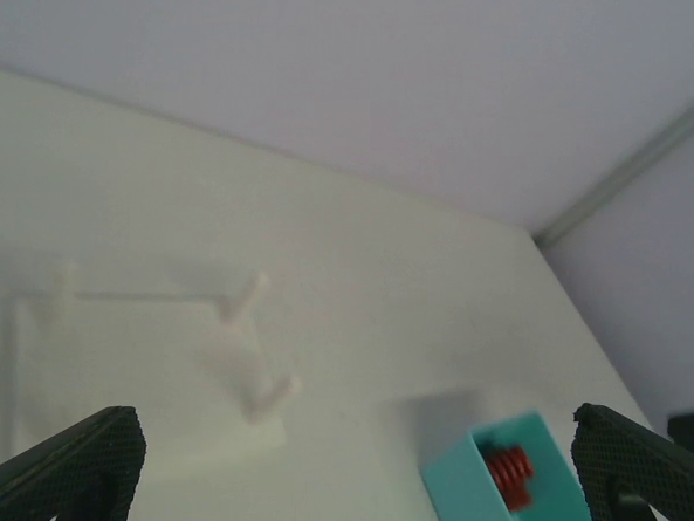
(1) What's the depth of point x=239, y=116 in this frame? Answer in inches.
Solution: 20.1 inches
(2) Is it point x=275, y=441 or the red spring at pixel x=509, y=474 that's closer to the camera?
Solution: point x=275, y=441
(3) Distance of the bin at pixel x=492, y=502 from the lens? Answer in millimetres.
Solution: 317 millimetres
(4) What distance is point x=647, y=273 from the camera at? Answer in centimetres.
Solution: 73.3 centimetres
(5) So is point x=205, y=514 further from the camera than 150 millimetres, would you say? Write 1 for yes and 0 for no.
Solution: 1
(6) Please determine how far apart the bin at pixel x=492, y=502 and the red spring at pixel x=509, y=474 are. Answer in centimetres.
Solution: 7.6 centimetres
